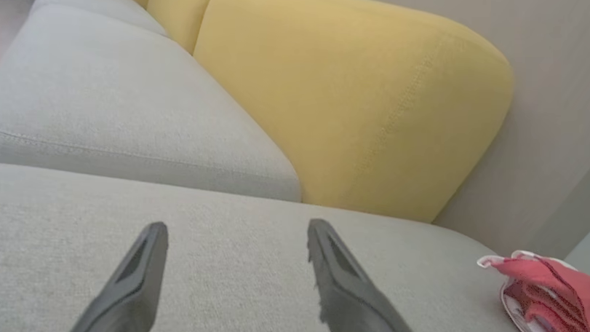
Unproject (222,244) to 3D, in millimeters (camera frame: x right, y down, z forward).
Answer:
(-65, 70, 309)

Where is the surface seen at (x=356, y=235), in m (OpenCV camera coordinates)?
(0.075, 0.086, 0.450)

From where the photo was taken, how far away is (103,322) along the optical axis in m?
0.062

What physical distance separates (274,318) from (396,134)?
1.555 feet

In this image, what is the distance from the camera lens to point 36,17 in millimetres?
942

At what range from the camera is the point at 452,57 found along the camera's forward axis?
2.095 ft

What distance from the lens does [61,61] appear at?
0.619 metres

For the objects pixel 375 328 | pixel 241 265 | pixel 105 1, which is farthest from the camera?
pixel 105 1

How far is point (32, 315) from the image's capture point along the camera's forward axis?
0.168 meters

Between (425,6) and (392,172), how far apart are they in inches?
22.10

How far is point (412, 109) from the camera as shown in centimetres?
64.2

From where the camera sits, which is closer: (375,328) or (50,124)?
(375,328)

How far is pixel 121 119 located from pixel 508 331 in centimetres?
56.4

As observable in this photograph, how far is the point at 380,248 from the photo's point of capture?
0.440 meters

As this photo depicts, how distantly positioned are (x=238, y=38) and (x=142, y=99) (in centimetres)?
61.5

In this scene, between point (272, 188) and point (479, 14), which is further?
point (479, 14)

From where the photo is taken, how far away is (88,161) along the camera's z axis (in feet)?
1.477

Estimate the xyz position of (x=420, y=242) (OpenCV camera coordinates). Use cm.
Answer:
(17.5, 11.0, 52.8)

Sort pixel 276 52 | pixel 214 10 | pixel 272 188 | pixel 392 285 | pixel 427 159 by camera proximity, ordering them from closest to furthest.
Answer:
pixel 392 285, pixel 272 188, pixel 427 159, pixel 276 52, pixel 214 10

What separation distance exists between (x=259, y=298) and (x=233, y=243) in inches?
2.74

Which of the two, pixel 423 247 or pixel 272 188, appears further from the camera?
pixel 272 188

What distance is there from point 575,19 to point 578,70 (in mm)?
98

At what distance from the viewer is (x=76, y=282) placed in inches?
7.93
